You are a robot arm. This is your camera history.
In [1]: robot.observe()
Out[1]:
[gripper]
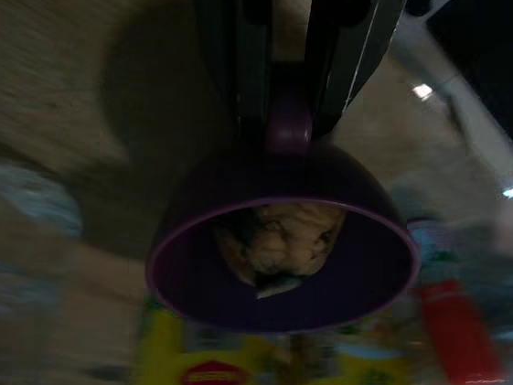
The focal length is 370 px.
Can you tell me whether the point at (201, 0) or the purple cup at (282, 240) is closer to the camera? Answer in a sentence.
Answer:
That would be the point at (201, 0).
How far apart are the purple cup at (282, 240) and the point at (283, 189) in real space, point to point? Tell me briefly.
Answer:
0.047 m
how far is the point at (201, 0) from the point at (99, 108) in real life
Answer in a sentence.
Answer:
I get 0.117 m.
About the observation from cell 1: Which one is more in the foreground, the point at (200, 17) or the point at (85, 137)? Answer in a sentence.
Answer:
It looks like the point at (200, 17) is nearer.
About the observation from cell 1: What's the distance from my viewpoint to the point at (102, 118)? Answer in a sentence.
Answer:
It's 0.167 m away.
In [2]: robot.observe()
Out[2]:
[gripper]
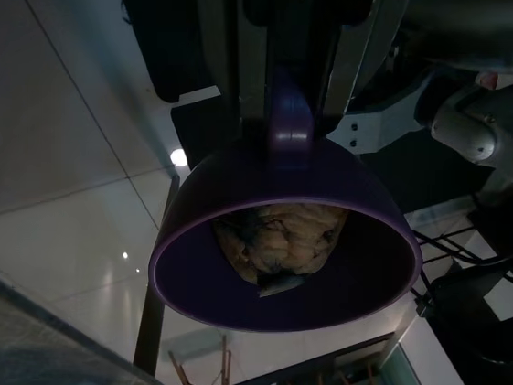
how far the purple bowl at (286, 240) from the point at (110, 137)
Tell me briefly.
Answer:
roughly 0.956 m
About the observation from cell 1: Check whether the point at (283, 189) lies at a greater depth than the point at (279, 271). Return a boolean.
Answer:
False
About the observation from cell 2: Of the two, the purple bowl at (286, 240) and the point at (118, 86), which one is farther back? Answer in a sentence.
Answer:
My answer is the point at (118, 86).
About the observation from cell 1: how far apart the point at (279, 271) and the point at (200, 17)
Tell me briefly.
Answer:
Roughly 0.094 m in a straight line.
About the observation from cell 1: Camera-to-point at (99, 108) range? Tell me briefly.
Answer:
0.164 m from the camera.
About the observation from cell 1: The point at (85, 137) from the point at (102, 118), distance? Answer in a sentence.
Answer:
I get 0.014 m.
